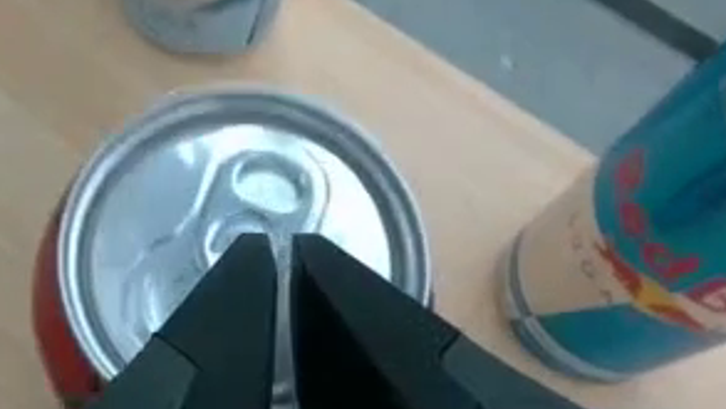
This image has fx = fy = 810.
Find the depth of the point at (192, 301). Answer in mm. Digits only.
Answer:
83
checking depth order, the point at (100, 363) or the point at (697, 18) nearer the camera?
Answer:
point at (100, 363)
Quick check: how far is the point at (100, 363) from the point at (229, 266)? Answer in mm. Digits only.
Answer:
29
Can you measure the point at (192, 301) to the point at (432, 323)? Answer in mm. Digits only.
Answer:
24
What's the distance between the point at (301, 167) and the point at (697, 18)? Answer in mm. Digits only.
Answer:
1735
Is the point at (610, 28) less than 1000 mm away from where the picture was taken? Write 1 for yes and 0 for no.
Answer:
0
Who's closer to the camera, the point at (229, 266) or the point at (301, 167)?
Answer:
point at (229, 266)
